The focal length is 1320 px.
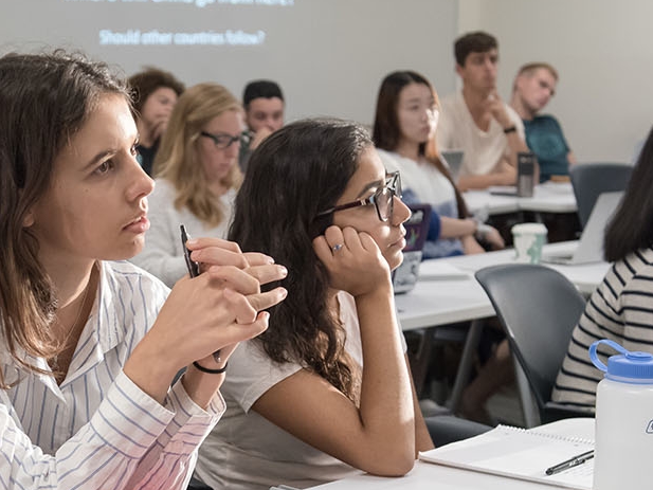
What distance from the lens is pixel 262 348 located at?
80.5 inches

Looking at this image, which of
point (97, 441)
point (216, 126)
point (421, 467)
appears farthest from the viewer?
point (216, 126)

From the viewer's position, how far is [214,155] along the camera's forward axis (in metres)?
4.20

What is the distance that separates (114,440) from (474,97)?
19.5 ft

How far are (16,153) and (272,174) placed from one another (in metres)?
0.64

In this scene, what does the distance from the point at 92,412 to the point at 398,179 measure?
75 centimetres

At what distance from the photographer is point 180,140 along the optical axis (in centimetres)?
422

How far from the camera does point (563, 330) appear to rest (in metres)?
3.02

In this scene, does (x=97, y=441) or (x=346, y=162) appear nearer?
(x=97, y=441)

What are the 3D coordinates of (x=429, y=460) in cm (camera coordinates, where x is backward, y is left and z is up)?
(-200, -15, -32)

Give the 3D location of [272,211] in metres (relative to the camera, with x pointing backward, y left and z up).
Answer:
(-2.14, 0.09, 0.05)

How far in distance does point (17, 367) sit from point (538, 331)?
160 cm

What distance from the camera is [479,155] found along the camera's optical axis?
23.3 feet

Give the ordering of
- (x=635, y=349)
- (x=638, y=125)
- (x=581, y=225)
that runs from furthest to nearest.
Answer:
(x=638, y=125)
(x=581, y=225)
(x=635, y=349)

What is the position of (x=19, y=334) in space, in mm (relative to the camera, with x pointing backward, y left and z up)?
(-1560, 368, -108)

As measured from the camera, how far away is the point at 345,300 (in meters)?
2.30

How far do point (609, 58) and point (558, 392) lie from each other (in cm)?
655

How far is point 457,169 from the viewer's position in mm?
6556

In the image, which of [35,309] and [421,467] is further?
[421,467]

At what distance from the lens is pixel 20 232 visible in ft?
5.21

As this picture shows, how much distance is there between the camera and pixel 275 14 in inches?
332

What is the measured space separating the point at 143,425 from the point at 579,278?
2711 millimetres

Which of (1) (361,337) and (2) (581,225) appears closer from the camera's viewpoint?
(1) (361,337)
